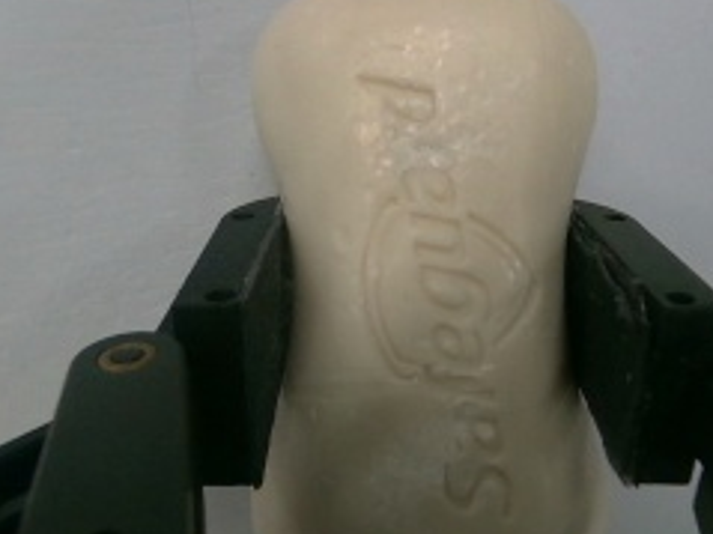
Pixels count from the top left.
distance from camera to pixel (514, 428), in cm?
Approximately 8.5 cm.

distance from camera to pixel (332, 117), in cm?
Approximately 8.7 cm.

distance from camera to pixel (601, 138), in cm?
Approximately 12.1 cm.

